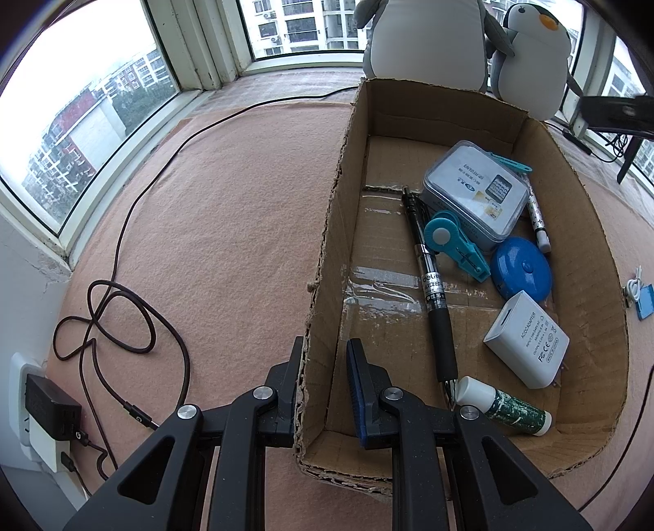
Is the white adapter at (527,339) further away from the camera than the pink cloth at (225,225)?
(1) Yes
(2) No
(2) No
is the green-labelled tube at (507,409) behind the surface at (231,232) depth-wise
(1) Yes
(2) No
(2) No
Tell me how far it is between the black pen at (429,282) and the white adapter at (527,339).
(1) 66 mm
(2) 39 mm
(1) 66 mm
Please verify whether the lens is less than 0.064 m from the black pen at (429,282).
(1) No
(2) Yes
(1) No
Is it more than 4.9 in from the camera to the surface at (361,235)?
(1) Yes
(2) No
(1) Yes
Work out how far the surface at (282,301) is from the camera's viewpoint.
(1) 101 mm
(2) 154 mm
(2) 154 mm
